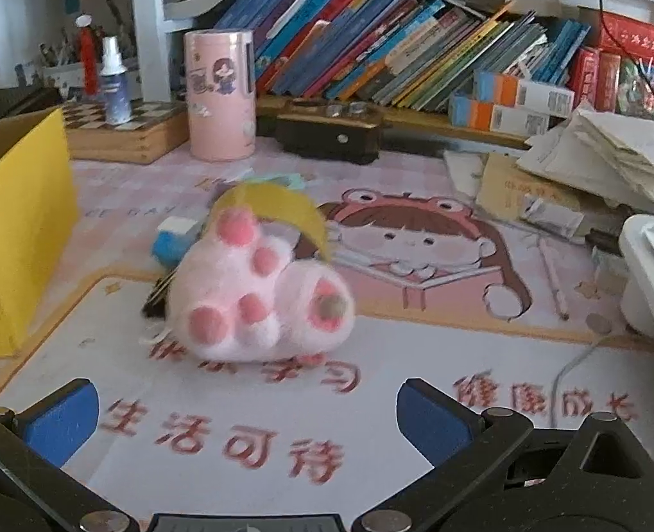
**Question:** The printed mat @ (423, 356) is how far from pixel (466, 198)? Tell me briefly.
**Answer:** The estimated distance from the printed mat @ (423, 356) to pixel (466, 198) is 27.2 cm.

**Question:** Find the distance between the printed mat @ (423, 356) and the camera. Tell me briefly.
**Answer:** Relative to the camera, the printed mat @ (423, 356) sits at a depth of 30.9 cm.

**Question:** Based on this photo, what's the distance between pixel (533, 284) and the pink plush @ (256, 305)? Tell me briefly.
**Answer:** Measured in 3D, the distance from pixel (533, 284) to the pink plush @ (256, 305) is 25.6 cm.

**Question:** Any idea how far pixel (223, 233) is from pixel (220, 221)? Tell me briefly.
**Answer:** Measured in 3D, the distance from pixel (223, 233) to pixel (220, 221) is 0.8 cm.

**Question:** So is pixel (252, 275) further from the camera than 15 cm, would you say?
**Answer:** yes

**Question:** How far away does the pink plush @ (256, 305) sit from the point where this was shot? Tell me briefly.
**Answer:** From the viewpoint of this photo, the pink plush @ (256, 305) is 25.4 cm away.

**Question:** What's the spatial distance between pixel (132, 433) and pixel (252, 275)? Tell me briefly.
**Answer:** The distance of pixel (132, 433) from pixel (252, 275) is about 11.1 cm.

